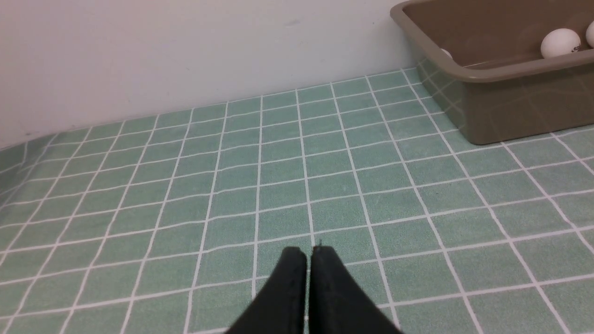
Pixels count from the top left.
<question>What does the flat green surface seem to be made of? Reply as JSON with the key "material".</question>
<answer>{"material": "tile"}</answer>
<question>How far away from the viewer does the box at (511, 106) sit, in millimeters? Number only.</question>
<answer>363</answer>
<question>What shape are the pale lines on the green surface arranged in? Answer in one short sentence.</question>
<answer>The pale lines form a grid of rectangles.</answer>
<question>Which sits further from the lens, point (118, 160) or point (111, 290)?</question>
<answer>point (118, 160)</answer>
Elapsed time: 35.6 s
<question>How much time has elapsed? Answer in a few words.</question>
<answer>35.6 seconds</answer>
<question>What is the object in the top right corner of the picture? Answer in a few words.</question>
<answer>A brown open-topped box or bin</answer>
